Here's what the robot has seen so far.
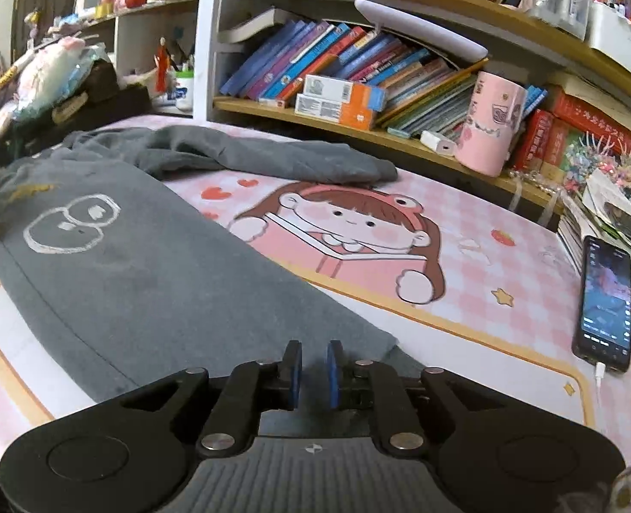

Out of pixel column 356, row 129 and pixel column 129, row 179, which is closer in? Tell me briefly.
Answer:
Pixel column 129, row 179.
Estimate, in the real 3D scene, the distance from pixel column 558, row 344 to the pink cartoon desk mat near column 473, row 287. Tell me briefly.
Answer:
Around 102mm.
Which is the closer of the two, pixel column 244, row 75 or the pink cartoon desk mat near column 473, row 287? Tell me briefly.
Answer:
Closer: the pink cartoon desk mat near column 473, row 287
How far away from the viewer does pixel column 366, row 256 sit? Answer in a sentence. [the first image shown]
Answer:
It's 281mm away.
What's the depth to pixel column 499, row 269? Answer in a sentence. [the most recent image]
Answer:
Its depth is about 299mm.
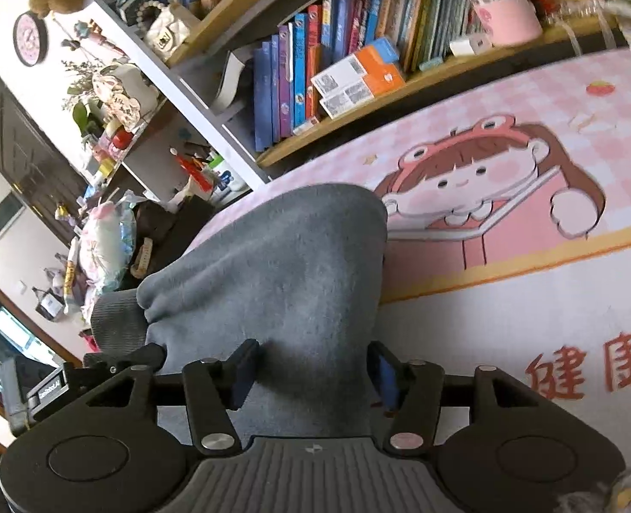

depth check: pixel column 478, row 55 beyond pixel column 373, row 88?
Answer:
No.
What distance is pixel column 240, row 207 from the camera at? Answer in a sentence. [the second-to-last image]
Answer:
It's roughly 319mm from the lens.
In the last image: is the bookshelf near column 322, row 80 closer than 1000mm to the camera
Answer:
Yes.
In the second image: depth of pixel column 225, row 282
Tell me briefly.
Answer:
Roughly 165mm from the viewpoint.
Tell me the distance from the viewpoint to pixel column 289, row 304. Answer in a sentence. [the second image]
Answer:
Its depth is about 140mm.
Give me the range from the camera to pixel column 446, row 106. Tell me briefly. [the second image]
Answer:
370mm.
